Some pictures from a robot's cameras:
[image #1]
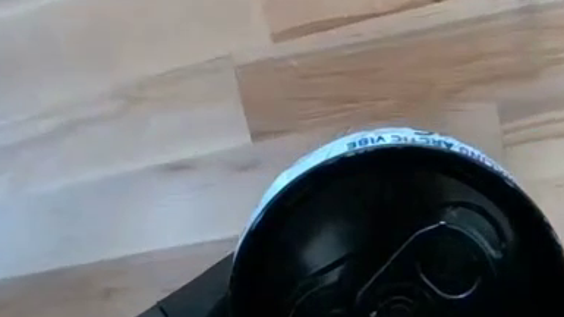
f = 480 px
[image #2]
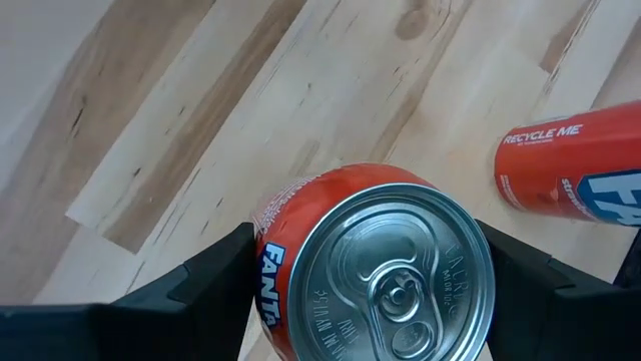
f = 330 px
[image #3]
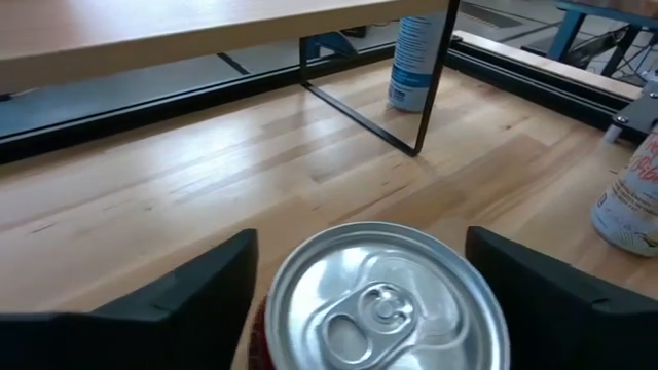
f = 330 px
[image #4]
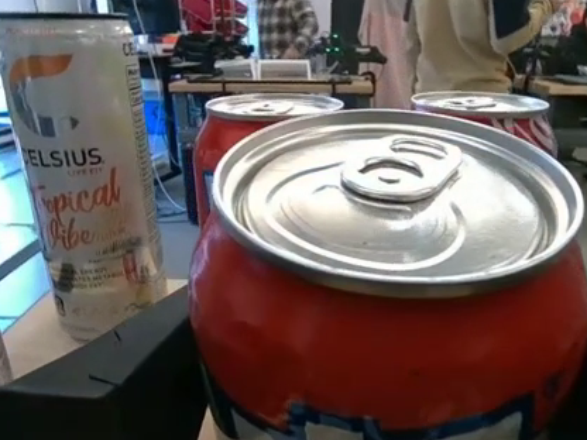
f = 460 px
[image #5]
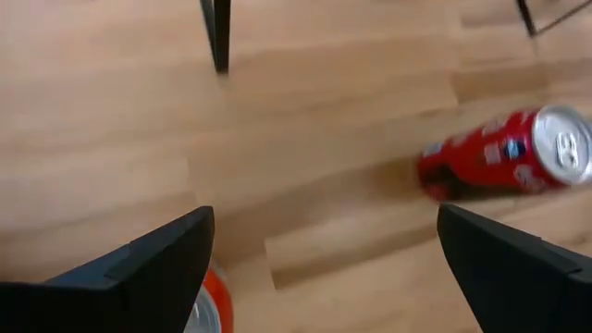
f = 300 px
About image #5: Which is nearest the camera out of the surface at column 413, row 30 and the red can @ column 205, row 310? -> The red can @ column 205, row 310 sits closer.
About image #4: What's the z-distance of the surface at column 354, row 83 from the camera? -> About 279.1 cm from the camera.
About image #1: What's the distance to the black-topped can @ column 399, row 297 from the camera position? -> It's about 8.1 cm away.
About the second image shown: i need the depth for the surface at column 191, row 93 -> It's about 19.3 cm away.
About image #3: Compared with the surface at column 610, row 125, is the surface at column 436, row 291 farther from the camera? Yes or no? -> No.
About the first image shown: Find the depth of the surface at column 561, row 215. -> Its depth is about 20.6 cm.
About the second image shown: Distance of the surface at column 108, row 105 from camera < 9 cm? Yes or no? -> No.
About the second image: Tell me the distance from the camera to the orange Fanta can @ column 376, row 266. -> It's 8.1 cm away.
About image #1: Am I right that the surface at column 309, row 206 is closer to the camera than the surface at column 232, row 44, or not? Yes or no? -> Yes.
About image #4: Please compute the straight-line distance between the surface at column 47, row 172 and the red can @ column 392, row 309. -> roughly 19.3 cm
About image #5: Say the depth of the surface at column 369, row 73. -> 31.9 cm from the camera.
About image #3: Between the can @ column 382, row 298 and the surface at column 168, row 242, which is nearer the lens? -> It looks like the can @ column 382, row 298 is nearer.
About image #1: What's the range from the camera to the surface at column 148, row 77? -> About 25.6 cm.
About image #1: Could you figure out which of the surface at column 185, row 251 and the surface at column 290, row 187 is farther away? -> The surface at column 185, row 251 is the farther one.
